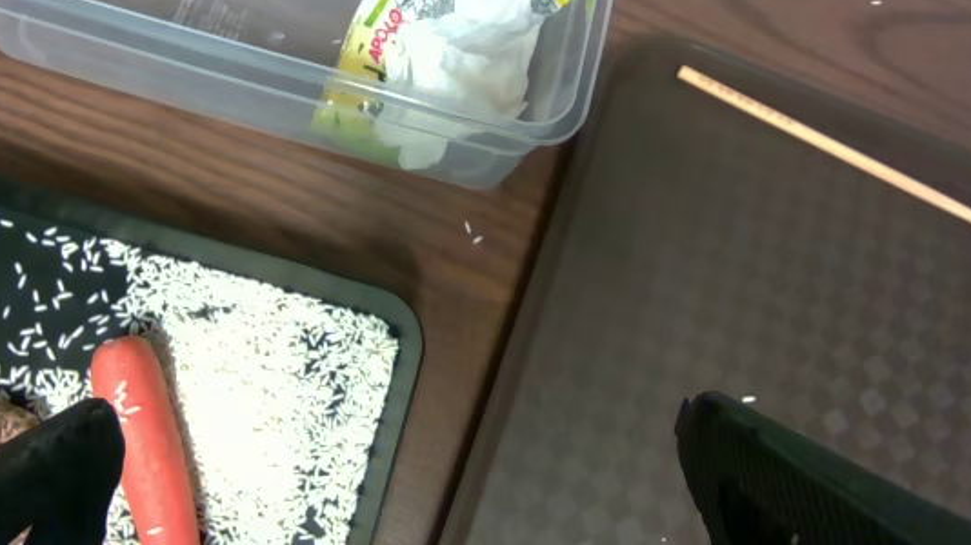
Input: How far are the pincers' tips from the carrot?
Output: 8.1 inches
